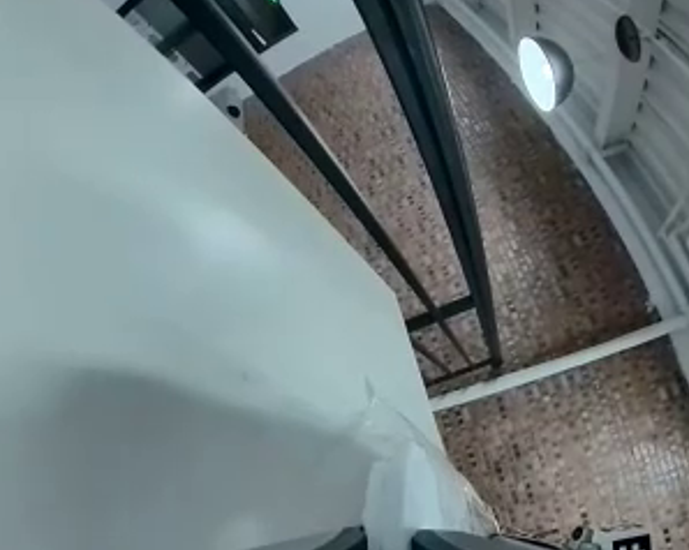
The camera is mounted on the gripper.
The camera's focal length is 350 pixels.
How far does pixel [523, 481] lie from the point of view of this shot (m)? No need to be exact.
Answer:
About 2.26 metres
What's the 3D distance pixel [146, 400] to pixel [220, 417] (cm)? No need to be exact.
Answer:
About 4 centimetres
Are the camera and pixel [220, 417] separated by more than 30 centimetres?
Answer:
No
